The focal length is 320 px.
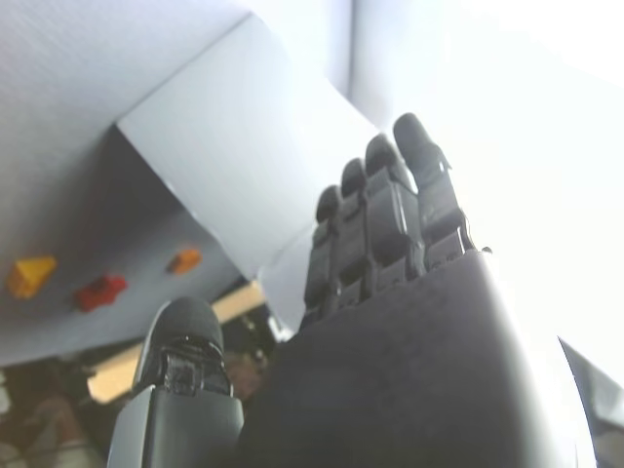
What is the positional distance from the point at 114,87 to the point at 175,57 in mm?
49

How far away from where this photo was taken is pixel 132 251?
0.405 m

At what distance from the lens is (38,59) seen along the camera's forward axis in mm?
178

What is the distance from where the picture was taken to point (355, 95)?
46.8 centimetres

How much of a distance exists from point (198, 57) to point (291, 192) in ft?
0.444

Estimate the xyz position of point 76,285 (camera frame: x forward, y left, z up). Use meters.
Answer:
(0.376, 0.304, -0.043)

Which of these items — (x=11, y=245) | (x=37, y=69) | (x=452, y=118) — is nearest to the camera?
(x=37, y=69)

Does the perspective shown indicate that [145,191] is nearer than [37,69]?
No

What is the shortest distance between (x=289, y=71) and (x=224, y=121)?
0.205 feet

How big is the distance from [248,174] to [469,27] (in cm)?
24.7

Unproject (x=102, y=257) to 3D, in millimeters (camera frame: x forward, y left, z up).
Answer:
(372, 269, -10)

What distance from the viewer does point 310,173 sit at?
231 mm

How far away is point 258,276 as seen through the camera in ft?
0.726

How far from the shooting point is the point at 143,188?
12.92 inches

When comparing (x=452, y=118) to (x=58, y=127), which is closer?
(x=58, y=127)

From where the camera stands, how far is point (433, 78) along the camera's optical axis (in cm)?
35.9

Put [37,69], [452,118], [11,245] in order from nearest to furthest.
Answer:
[37,69]
[11,245]
[452,118]

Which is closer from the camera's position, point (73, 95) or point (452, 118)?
point (73, 95)

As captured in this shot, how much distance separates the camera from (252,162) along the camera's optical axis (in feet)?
0.767

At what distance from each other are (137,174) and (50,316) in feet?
0.781

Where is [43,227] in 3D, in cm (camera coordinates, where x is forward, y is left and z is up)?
(27.5, 25.3, 1.9)

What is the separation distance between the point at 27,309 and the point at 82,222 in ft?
0.456

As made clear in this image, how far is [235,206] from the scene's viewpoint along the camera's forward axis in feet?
0.751
